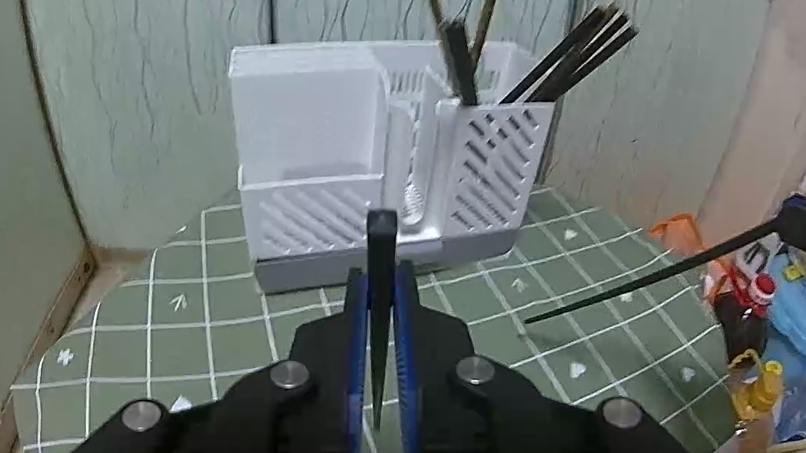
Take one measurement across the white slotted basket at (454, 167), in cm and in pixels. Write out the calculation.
Real size ≈ 23.5 cm
Edge pixels: (240, 153), (542, 153)
Size in the image = 542 - 240 = 302 px
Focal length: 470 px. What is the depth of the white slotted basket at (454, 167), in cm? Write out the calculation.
Depth = focal length · real size / size in the image = 470 · 23.5 / 302 = 36.6 cm
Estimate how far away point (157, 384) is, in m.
0.290
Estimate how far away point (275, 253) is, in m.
0.357
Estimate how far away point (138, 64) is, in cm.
68.0
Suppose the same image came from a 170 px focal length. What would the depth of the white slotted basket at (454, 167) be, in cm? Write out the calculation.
Depth = focal length · real size / size in the image = 170 · 23.5 / 302 = 13.2 cm
